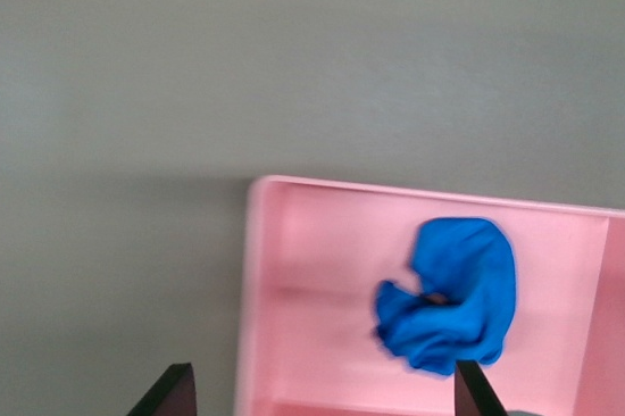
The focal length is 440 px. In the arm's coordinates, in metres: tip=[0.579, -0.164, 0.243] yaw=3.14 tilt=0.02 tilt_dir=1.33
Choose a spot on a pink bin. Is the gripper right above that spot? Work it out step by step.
Pink bin: pixel (330, 408)
Spot straight below the gripper: (340, 238)
Error right in the picture ≈ -0.013 m
Error up in the picture ≈ -0.168 m
Picture right, in the arm's axes = (cos(yaw), sin(yaw)) = (cos(3.14), sin(3.14)) = (-1.000, 0.002)
Picture up, in the arm's axes = (-sin(yaw), cos(yaw)) = (-0.002, -1.000)
Move = error right × picture right + error up × picture up = -0.013 × (-1.000, 0.002) + (-0.168) × (-0.002, -1.000) = (0.013, 0.168) m
Goal = tip + move = (0.579, -0.164) + (0.013, 0.168) = (0.592, 0.004) m
Length of the move = √(0.013² + 0.168²) = 0.169 m
Lined up (within 0.02 m)? 0.169 ≥ 0.02, so no
